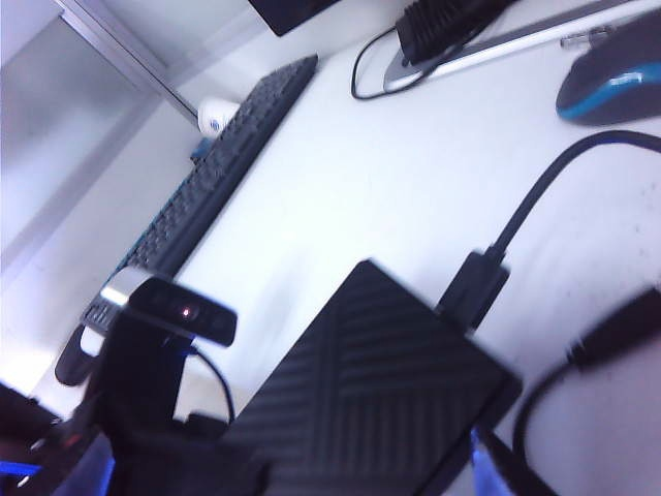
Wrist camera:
- Find: distance between gripper tips and the portable hard drive at (382, 403). [cm] Round it.
- Around 7 centimeters, I'd say.
- Find: distance between gripper tips and the plug at (621, 327). [cm] Round it.
- Around 15 centimeters, I'd say.
- Find: distance between gripper tips and the blue-black mouse at (608, 78). [cm] Round it.
- Around 23 centimeters, I'd say.
